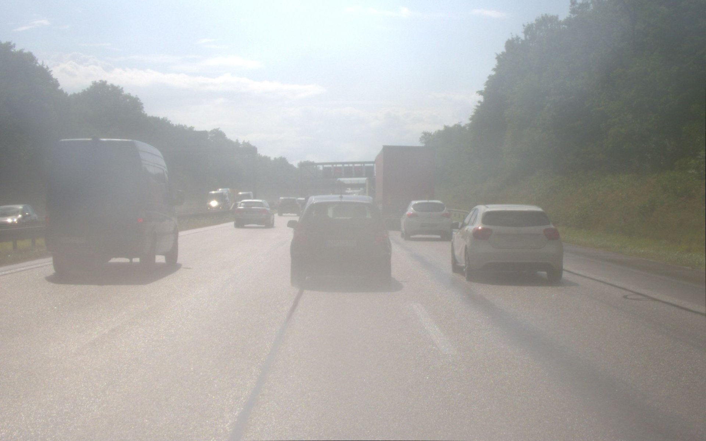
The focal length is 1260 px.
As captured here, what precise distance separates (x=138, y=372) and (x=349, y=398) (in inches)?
92.1

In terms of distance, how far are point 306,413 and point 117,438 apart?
1.62 m

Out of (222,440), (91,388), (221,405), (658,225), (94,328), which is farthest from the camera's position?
(658,225)

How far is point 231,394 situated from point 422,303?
8.58 meters

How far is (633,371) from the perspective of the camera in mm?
11235

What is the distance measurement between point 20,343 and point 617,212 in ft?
145

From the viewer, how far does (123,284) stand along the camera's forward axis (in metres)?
21.6

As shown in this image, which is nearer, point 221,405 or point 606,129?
point 221,405

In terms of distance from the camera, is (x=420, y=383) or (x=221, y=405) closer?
(x=221, y=405)

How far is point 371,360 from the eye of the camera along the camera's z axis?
1182 cm

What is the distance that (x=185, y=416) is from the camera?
341 inches

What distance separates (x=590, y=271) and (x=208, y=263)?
8457 millimetres

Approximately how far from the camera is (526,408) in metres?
9.19

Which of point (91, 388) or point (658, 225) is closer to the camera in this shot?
point (91, 388)

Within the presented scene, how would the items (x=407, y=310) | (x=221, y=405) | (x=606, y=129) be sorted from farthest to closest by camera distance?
(x=606, y=129), (x=407, y=310), (x=221, y=405)

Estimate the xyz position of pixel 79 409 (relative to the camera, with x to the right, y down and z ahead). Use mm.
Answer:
(-1955, 1389, 9102)

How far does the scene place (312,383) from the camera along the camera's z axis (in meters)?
10.6

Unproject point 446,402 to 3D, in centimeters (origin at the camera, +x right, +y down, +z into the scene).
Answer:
(72, 140, 950)

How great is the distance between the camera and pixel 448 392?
10.1 metres

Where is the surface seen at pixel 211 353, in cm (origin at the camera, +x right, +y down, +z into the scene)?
(-137, 134, 1240)

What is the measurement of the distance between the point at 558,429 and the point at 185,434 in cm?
248

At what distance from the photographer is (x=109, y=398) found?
9.69 m

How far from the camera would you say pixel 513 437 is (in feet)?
26.7
